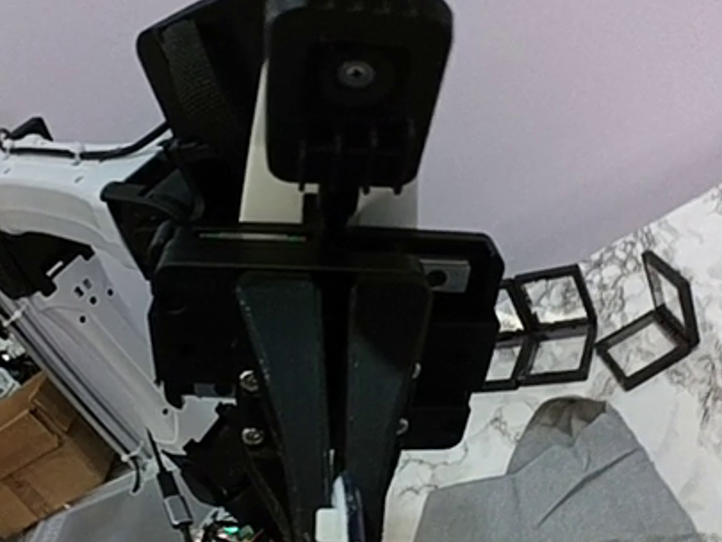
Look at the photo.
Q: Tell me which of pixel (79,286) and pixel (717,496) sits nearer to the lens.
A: Pixel (717,496)
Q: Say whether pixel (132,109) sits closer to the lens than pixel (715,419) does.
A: No
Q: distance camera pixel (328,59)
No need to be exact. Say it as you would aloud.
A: Eleven centimetres
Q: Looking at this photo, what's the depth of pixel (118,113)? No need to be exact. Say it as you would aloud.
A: Sixty-three centimetres
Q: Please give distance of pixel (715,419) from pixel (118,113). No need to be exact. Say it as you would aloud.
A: Sixty-six centimetres
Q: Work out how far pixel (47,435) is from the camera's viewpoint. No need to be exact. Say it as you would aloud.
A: Eighty centimetres
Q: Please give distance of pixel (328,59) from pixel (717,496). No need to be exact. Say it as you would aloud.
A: Forty-one centimetres
